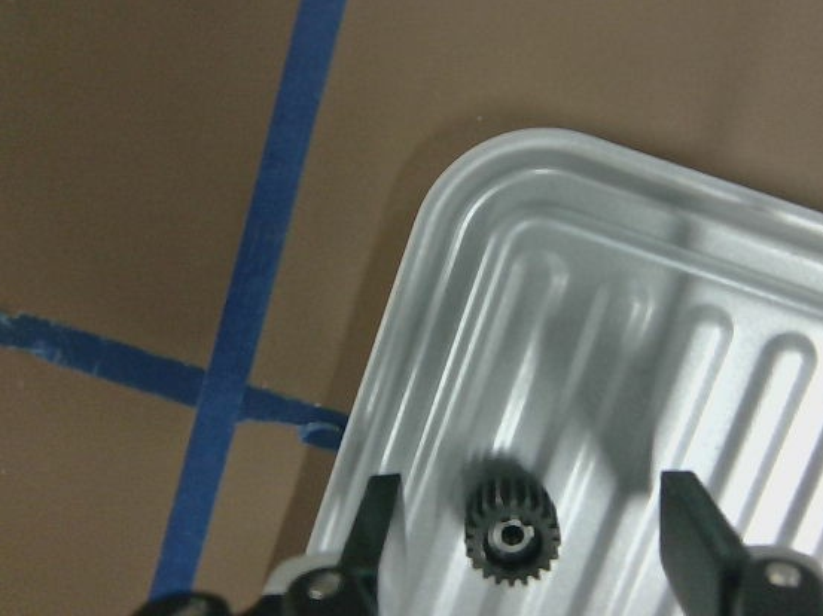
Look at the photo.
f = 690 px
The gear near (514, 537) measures 2.1 cm across.
